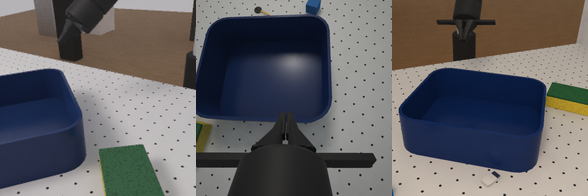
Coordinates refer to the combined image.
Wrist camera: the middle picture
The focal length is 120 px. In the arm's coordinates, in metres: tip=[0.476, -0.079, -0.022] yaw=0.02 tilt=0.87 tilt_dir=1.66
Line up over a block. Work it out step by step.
Block: pixel (312, 6)
Spot straight below the gripper: (292, 119)
Gap right in the image ≈ 0.049 m
Gap up in the image ≈ 0.298 m
Image right, in the arm's axes = (cos(yaw), sin(yaw)) = (cos(0.02), sin(0.02)) = (1.000, 0.020)
Image up, in the arm's axes = (-sin(yaw), cos(yaw)) = (-0.020, 1.000)
Move = gap right × image right + gap up × image up = 0.049 × (1.000, 0.020) + 0.298 × (-0.020, 1.000) = (0.043, 0.299) m
New position = tip + move = (0.476, -0.079) + (0.043, 0.299) = (0.519, 0.220) m
Distance to move = √(0.043² + 0.299²) = 0.302 m
Lined up already (within 0.02 m)? 0.302 ≥ 0.02, so no
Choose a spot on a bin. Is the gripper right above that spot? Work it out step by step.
Bin: pixel (265, 69)
Spot straight below the gripper: (292, 119)
Gap right in the image ≈ -0.076 m
Gap up in the image ≈ 0.132 m
Image right, in the arm's axes = (cos(yaw), sin(yaw)) = (cos(0.02), sin(0.02)) = (1.000, 0.020)
Image up, in the arm's axes = (-sin(yaw), cos(yaw)) = (-0.020, 1.000)
Move = gap right × image right + gap up × image up = -0.076 × (1.000, 0.020) + 0.132 × (-0.020, 1.000) = (-0.079, 0.130) m
New position = tip + move = (0.476, -0.079) + (-0.079, 0.130) = (0.397, 0.051) m
Distance to move = √((-0.079)² + 0.130²) = 0.152 m
Lined up (within 0.02 m)? 0.152 ≥ 0.02, so no
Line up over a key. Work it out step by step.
Key: pixel (259, 10)
Spot straight below the gripper: (292, 119)
Gap right in the image ≈ -0.105 m
Gap up in the image ≈ 0.322 m
Image right, in the arm's axes = (cos(yaw), sin(yaw)) = (cos(0.02), sin(0.02)) = (1.000, 0.020)
Image up, in the arm's axes = (-sin(yaw), cos(yaw)) = (-0.020, 1.000)
Move = gap right × image right + gap up × image up = -0.105 × (1.000, 0.020) + 0.322 × (-0.020, 1.000) = (-0.111, 0.320) m
New position = tip + move = (0.476, -0.079) + (-0.111, 0.320) = (0.365, 0.241) m
Distance to move = √((-0.111)² + 0.320²) = 0.339 m
Lined up already (within 0.02 m)? 0.339 ≥ 0.02, so no
